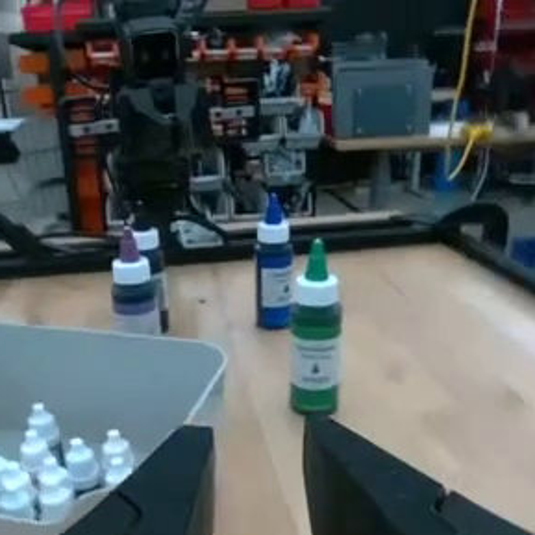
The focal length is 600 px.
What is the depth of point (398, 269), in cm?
68.0
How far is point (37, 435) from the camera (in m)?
0.33
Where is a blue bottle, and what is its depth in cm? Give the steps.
Pixel: (274, 247)
Endpoints: (274, 195), (274, 328)
Size in pixels = 328 - 195 = 133 px
Real size ≈ 11.8 cm
Depth = focal length · real size / size in pixels = 600 · 11.8 / 133 = 53.2 cm
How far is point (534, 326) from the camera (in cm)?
51.9
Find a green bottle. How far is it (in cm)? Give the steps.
Pixel: (315, 304)
Endpoints: (293, 326), (339, 327)
Size in pixels = √((339 - 293)² + (327 - 326)²) = 46 px
Real size ≈ 3.0 cm
Depth = focal length · real size / size in pixels = 600 · 3.0 / 46 = 39.1 cm
